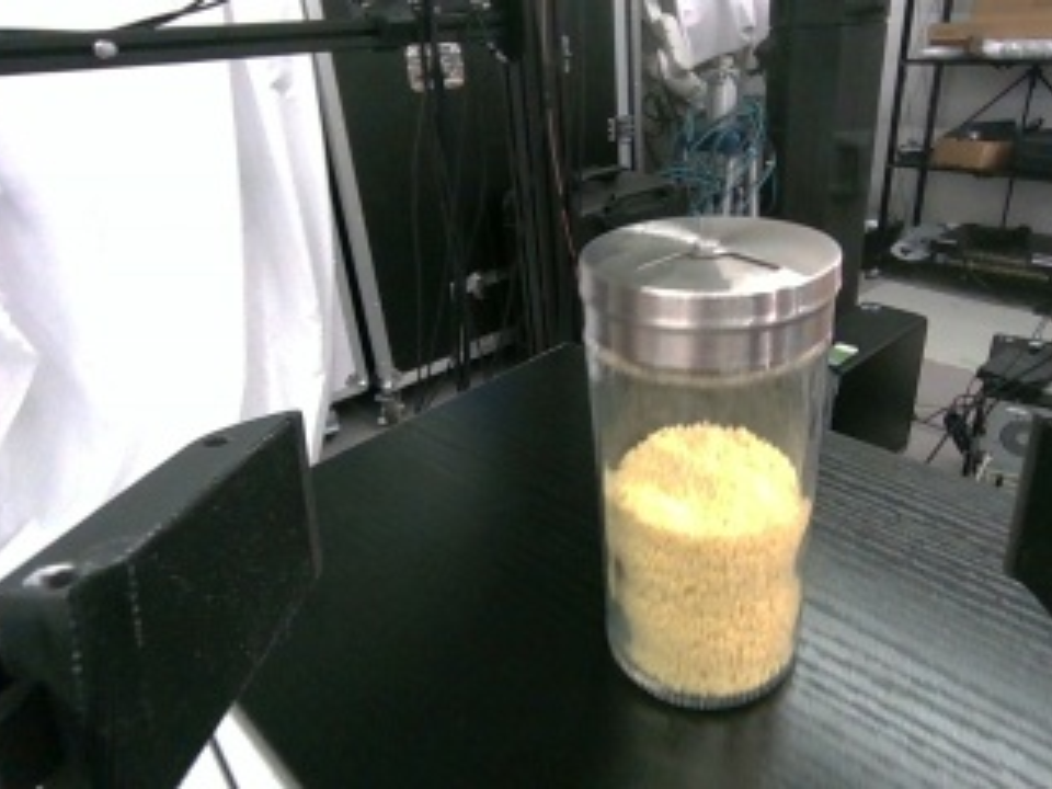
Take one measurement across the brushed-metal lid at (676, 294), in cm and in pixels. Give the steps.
Actual span ≈ 4.4 cm
Endpoints: (583, 294), (833, 294)
Span in pixels = 833 - 583 = 250 px
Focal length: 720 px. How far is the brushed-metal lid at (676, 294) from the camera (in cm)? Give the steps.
Depth = focal length * actual span / span in pixels = 720 * 4.4 / 250 = 12.7 cm
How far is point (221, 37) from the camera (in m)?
0.89
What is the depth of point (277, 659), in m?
0.18
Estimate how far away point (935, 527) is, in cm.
21.5
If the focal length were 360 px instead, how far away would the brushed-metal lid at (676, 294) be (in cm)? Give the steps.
Depth = focal length * actual span / span in pixels = 360 * 4.4 / 250 = 6.3 cm
